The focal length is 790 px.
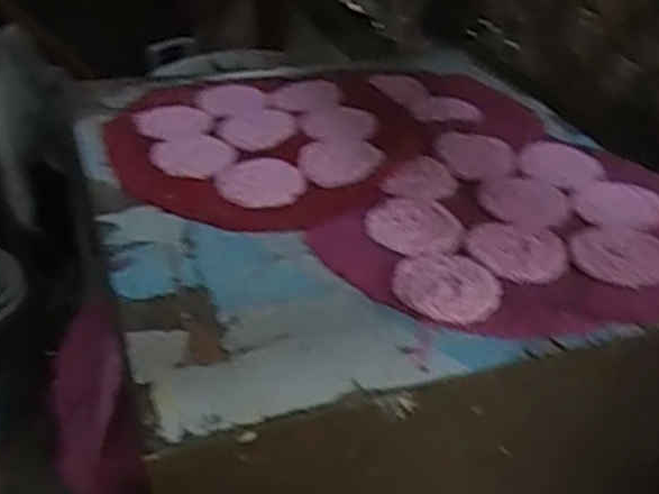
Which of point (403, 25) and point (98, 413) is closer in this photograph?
point (98, 413)

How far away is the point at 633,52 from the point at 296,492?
770 mm

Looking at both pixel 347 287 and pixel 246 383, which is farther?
pixel 347 287

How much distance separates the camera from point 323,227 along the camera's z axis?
0.694 metres

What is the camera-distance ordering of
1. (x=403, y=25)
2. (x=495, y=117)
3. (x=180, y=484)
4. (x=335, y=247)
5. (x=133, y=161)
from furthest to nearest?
(x=403, y=25), (x=495, y=117), (x=133, y=161), (x=335, y=247), (x=180, y=484)

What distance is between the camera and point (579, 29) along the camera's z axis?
44.59 inches

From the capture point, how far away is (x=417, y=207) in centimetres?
70.8

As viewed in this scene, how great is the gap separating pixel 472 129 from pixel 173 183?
1.032 ft

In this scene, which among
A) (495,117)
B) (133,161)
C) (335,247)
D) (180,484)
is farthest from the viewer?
(495,117)

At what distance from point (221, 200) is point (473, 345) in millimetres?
277

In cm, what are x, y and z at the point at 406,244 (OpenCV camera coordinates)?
(6.5, -0.2, 66.8)

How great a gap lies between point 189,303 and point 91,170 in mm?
243

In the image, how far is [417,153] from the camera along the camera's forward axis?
78.7 cm

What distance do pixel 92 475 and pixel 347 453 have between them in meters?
0.331

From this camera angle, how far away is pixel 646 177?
775mm

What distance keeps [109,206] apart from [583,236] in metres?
0.417

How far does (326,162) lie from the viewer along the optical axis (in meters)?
0.768

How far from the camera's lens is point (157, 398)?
1.700 feet

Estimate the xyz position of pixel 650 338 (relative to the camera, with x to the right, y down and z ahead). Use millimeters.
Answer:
(238, 68, 590)

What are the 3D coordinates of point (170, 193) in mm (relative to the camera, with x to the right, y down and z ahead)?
(-148, -50, 733)

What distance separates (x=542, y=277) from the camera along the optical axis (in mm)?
638

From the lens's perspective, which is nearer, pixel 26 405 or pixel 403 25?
pixel 403 25

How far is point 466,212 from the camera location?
0.706 m
